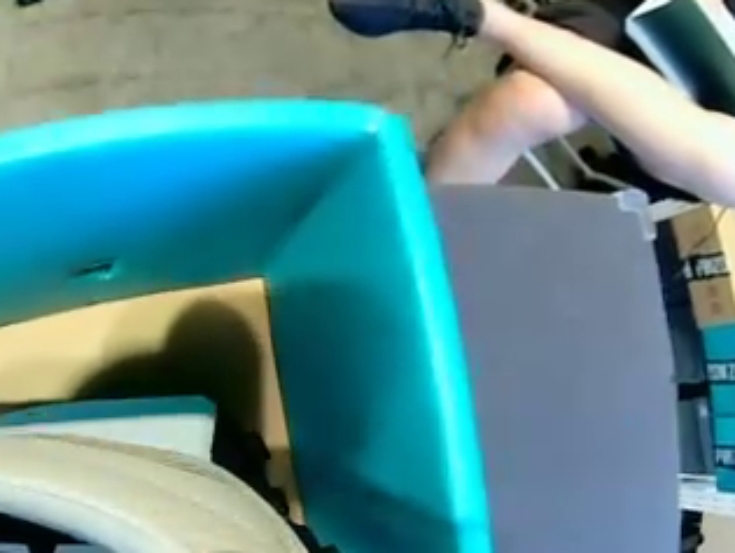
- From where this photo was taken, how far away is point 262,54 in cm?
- About 116.0 centimeters.
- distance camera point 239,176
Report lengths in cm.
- Somewhere near 11.6 centimeters.
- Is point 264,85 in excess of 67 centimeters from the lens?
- Yes
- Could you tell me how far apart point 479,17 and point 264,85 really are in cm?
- About 65.6 centimeters, straight-line.
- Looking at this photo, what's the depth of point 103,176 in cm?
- The camera is 9.5 centimeters from point 103,176.
